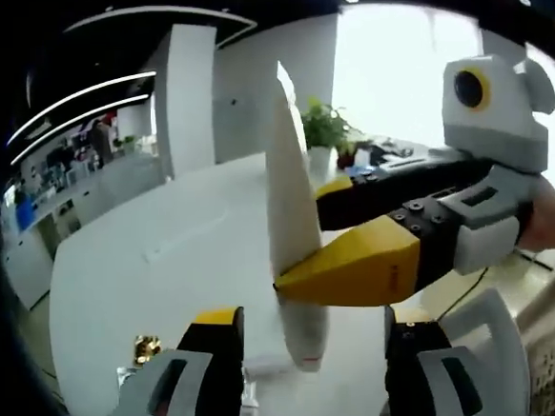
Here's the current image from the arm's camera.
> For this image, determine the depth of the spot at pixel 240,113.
288 centimetres
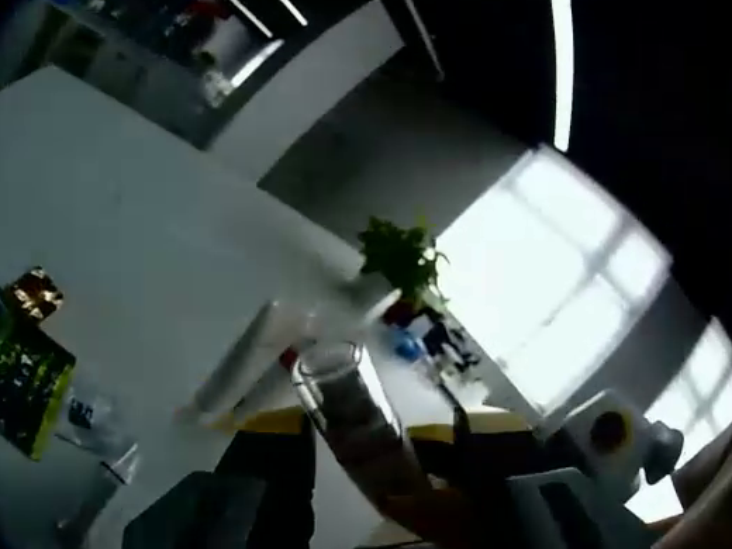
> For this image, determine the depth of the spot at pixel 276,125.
245 centimetres
